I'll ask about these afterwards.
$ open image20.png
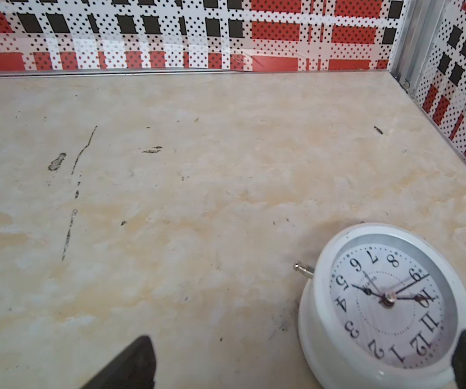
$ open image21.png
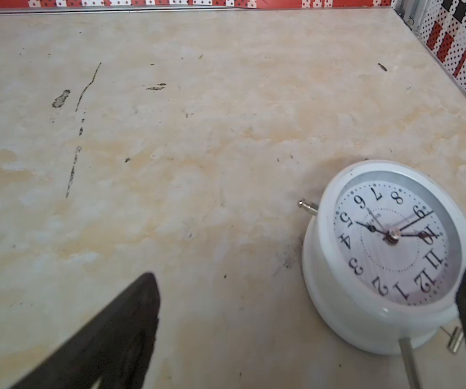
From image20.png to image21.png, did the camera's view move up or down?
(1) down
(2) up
1

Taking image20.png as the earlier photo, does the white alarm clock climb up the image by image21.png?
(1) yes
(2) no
1

